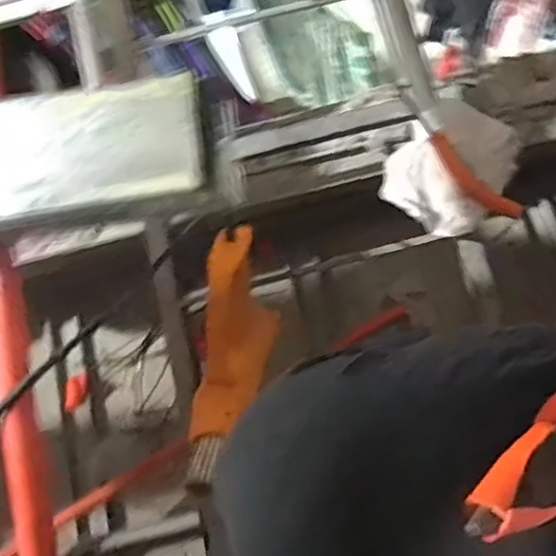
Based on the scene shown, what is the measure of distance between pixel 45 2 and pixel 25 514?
3.597ft

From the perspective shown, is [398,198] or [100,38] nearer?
[398,198]

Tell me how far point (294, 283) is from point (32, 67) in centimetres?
141.5

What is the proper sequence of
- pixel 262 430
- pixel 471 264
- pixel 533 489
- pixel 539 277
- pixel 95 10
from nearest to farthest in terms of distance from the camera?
pixel 533 489, pixel 262 430, pixel 471 264, pixel 539 277, pixel 95 10

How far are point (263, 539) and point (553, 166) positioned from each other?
0.937 metres

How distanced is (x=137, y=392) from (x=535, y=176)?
2.670 feet

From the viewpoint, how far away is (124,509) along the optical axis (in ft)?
3.596

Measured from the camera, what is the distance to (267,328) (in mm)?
710

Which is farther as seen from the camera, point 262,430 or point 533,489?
point 262,430

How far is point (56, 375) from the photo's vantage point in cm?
111.0

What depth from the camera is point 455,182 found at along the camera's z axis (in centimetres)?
70.3

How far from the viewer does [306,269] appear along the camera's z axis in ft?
3.394

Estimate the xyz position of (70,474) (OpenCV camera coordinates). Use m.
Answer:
(-0.338, 0.325, 1.115)

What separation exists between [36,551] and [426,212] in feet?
1.674

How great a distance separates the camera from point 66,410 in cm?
110.6

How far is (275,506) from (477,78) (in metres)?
0.725

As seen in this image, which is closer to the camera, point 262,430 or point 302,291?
point 262,430

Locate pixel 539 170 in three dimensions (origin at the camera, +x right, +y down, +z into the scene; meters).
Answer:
(0.491, -0.202, 1.048)

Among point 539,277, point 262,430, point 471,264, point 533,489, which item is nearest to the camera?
point 533,489

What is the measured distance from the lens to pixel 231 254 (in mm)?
667

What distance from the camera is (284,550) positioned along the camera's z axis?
1.093 feet

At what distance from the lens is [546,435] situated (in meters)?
0.336

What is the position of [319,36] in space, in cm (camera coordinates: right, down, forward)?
(10.4, -59.1, 141.0)
